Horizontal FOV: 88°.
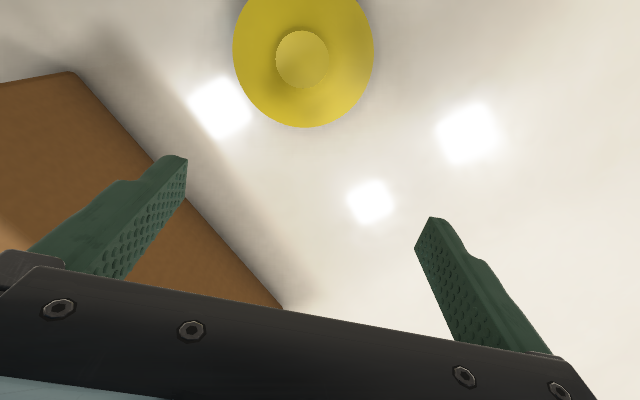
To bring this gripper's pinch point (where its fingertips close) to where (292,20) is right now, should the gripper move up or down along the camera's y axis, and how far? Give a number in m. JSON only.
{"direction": "up", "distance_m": 0.115}

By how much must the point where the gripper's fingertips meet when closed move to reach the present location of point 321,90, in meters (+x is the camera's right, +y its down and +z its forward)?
(0.006, -0.078, 0.073)

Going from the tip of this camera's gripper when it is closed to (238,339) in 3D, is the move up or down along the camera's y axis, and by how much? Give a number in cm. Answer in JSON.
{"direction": "down", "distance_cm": 2.1}

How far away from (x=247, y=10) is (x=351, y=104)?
91 millimetres

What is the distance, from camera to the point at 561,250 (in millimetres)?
344

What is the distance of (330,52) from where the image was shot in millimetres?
212

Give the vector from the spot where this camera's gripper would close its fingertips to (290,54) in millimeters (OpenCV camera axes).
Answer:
(-14, -95, 56)

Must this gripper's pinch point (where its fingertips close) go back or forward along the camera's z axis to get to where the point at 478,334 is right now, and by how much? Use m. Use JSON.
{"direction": "back", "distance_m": 0.047}

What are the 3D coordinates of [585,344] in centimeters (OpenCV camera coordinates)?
(33.1, 18.0, 41.2)

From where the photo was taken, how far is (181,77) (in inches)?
10.33

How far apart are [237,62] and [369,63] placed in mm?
90

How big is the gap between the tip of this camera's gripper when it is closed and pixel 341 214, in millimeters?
172

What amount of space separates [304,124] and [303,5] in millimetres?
76

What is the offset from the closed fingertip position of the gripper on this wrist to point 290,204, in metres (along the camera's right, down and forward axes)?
(-0.023, 0.001, 0.164)

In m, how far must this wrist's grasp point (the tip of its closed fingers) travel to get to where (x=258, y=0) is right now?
0.144

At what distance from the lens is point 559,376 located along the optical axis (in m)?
0.069

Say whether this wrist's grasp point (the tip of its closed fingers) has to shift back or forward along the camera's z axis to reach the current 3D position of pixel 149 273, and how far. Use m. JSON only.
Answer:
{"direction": "forward", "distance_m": 0.076}

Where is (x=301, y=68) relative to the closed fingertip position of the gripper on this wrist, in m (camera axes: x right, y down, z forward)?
(-0.007, -0.088, 0.059)

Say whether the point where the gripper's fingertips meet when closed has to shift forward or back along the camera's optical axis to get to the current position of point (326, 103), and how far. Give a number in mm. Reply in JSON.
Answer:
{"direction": "forward", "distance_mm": 82}

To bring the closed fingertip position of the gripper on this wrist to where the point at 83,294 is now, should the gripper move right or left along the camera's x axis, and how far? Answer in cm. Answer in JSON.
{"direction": "left", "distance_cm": 3.5}
